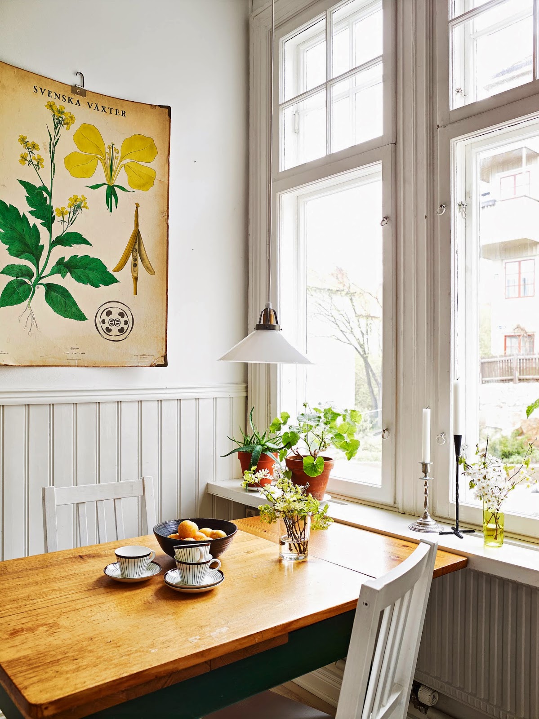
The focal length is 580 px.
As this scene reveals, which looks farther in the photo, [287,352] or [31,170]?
[31,170]

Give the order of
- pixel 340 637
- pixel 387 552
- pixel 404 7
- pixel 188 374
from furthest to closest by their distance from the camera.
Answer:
pixel 188 374 > pixel 404 7 > pixel 387 552 > pixel 340 637

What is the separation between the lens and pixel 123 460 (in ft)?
7.89

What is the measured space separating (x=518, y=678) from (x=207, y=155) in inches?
93.4

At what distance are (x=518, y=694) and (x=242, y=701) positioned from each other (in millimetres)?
873

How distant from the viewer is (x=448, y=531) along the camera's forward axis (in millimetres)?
1856

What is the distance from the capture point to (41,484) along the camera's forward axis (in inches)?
86.0

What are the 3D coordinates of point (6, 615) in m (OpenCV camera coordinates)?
(-0.59, 0.57, 1.30)

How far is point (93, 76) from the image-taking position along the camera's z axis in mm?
2344

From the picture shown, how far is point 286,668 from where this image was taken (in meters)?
1.33

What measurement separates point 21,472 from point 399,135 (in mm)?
1874

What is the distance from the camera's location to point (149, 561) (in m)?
1.55

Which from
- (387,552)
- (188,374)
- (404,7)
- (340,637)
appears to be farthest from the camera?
(188,374)

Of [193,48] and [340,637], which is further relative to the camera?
[193,48]

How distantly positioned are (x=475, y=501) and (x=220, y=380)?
128cm

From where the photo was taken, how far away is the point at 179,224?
2.60 metres

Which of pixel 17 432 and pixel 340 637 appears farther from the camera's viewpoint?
pixel 17 432

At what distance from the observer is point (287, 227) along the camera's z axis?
107 inches

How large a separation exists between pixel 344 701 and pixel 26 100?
7.21 feet

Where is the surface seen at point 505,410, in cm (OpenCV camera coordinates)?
(77, 16, 189)

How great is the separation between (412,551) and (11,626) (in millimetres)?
1097

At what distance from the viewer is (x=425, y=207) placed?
2.05 metres

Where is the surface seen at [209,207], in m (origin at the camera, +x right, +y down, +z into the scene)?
(-0.28, -0.71, 2.71)
